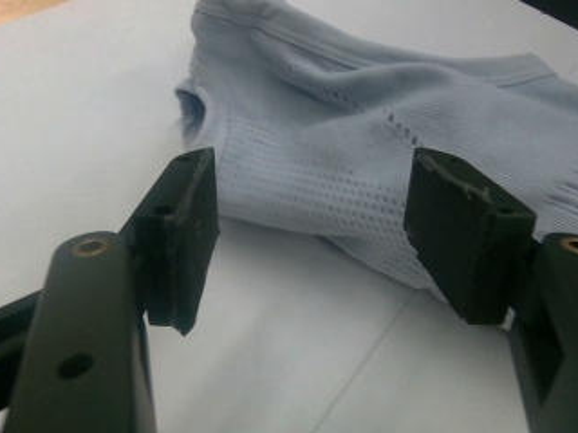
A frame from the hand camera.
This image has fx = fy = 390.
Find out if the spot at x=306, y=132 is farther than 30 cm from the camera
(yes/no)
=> no
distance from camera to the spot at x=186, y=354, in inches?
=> 6.4 in
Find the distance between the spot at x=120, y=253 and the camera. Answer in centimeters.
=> 7.4 cm
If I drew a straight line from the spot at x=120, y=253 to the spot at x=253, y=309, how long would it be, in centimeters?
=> 11.0 cm
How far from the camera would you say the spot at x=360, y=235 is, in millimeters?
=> 175 mm
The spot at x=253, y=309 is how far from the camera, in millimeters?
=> 177 mm
